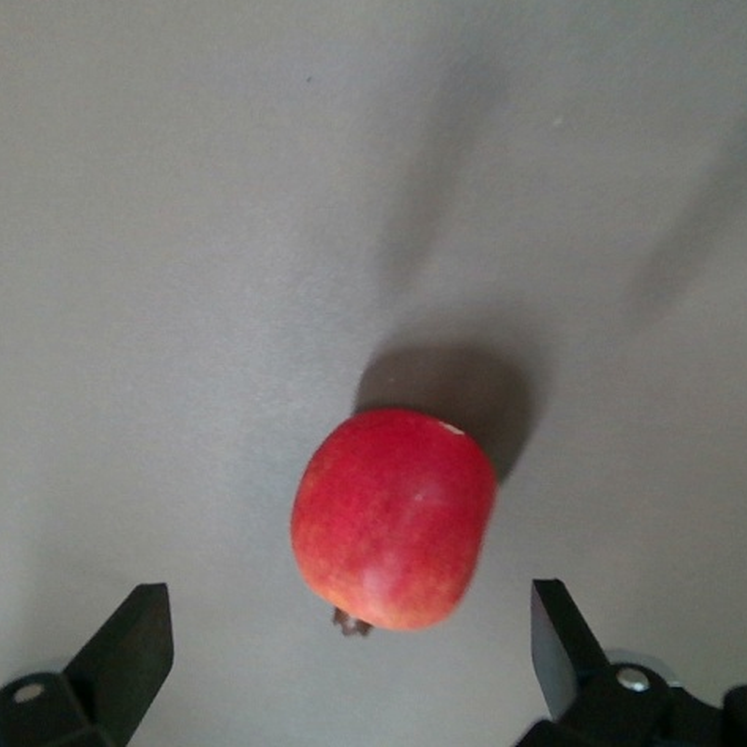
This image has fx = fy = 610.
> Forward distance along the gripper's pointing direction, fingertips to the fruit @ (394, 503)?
approximately 27 millimetres
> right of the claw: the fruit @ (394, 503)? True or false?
true
